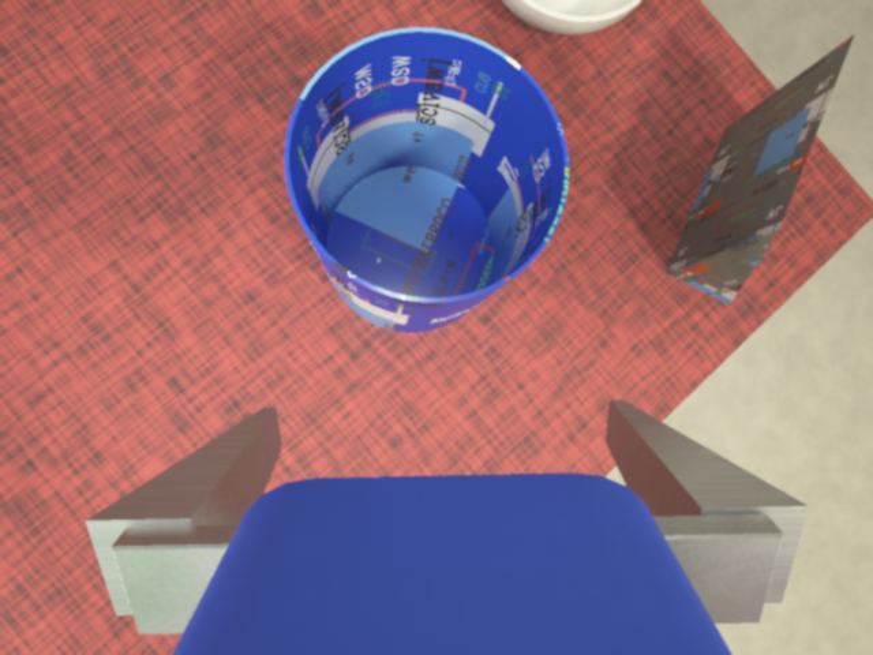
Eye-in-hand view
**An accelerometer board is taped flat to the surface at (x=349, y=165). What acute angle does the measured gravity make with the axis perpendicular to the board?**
90°

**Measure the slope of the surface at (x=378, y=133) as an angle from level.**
90°

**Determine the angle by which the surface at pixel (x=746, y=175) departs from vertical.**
0°

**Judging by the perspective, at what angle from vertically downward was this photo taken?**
9°

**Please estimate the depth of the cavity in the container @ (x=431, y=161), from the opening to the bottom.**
0.148 m

